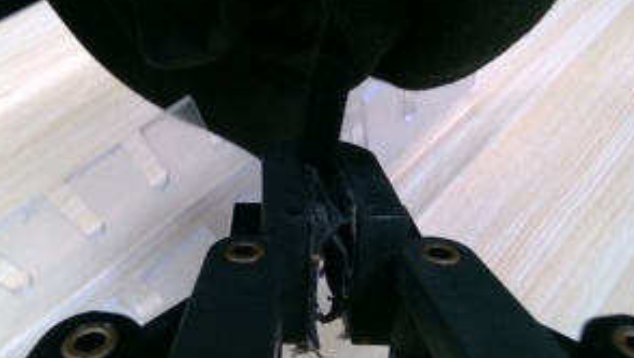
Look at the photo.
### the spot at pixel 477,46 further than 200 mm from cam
No.

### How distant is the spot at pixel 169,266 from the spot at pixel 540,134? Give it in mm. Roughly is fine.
220 mm.

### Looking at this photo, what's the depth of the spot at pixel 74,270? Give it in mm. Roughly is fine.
216 mm.

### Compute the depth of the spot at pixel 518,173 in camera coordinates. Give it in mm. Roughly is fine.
264 mm.

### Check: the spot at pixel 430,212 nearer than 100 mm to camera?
No.

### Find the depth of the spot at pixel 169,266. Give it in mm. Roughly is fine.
236 mm.

